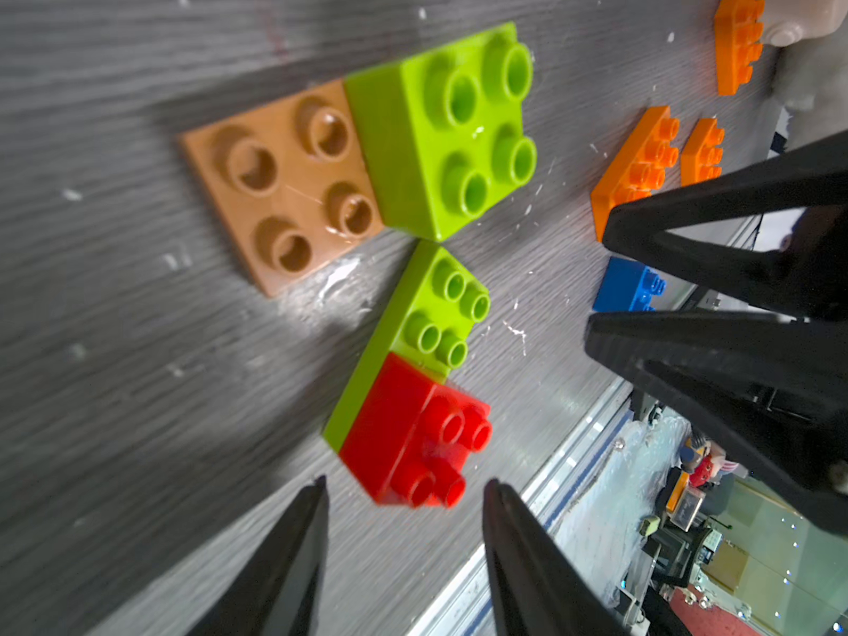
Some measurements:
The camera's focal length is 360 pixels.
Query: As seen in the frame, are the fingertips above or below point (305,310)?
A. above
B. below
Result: B. below
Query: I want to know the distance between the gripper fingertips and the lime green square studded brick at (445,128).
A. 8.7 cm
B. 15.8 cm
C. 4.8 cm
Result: A. 8.7 cm
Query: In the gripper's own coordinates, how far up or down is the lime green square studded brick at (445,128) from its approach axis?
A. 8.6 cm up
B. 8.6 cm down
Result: A. 8.6 cm up
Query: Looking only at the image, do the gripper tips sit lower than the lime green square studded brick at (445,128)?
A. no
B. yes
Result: B. yes
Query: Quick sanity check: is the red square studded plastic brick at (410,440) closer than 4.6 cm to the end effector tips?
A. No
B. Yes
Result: B. Yes
